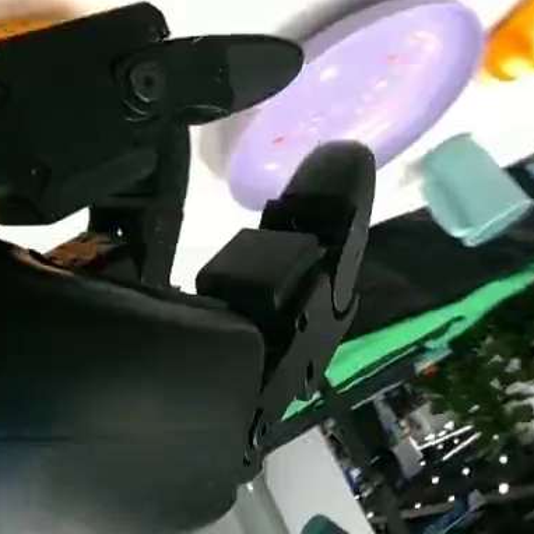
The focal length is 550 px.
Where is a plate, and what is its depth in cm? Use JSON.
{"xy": [366, 92], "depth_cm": 38.0}
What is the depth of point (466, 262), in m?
1.072
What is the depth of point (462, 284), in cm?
105.2
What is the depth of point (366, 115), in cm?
40.3
